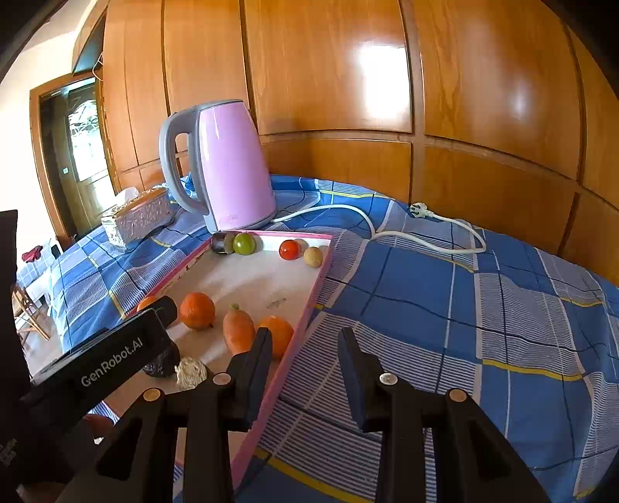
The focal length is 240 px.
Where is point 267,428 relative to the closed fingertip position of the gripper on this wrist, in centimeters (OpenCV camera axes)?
(-2.8, 8.2, 1.8)

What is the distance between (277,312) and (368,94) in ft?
1.411

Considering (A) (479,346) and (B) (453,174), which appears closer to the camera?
(A) (479,346)

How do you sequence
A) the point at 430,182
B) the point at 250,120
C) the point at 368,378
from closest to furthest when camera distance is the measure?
1. the point at 368,378
2. the point at 250,120
3. the point at 430,182

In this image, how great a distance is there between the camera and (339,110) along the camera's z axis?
1.329 ft

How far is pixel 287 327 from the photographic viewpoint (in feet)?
0.625

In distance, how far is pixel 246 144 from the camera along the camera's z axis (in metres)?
0.349

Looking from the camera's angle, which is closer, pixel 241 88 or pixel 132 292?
pixel 132 292

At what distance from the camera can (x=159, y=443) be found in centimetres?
4.7

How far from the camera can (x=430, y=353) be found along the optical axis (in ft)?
0.631

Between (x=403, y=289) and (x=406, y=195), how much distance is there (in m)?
0.266

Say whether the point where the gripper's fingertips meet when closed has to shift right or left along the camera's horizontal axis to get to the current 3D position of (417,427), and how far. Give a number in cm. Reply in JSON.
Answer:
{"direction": "right", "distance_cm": 3.1}

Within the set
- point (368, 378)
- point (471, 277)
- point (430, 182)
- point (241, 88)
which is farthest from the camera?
point (241, 88)

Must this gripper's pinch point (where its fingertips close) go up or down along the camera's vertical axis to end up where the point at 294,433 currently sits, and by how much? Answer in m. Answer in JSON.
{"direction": "down", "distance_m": 0.082}

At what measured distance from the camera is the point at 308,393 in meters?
0.171

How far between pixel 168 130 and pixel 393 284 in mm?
384

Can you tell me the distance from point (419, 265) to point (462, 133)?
281mm

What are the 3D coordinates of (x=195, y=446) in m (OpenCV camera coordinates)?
(-0.029, 0.047, 0.045)

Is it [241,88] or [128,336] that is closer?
[128,336]

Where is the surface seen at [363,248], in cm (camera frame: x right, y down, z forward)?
(8.2, -2.9, 32.1)

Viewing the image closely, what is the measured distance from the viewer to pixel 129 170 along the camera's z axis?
919 millimetres

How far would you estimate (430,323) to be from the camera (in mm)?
222

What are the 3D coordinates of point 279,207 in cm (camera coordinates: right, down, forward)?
(-5.3, -13.4, 49.6)

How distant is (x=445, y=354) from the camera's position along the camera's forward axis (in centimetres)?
18.8

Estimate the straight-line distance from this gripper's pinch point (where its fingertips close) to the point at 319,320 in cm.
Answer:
11.1

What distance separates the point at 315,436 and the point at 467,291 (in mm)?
245

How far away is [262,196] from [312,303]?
25.0 centimetres
